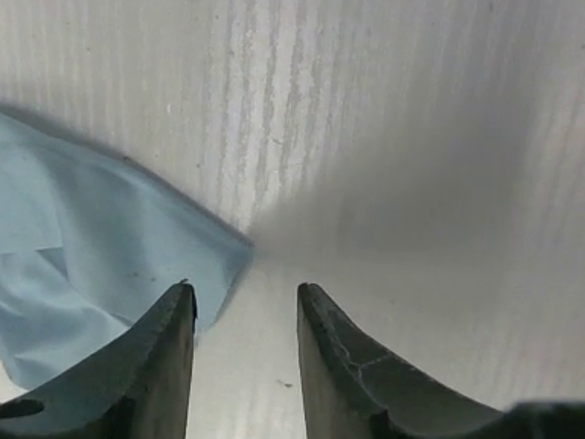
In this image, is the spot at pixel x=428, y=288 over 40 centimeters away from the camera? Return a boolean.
false
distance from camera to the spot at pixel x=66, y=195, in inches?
7.0 inches
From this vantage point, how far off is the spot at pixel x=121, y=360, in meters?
0.093 meters
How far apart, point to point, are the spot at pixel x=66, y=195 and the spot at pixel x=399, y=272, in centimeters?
10.1 centimeters
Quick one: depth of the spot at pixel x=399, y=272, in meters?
0.154 meters
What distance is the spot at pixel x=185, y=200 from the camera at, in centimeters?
16.7 centimeters
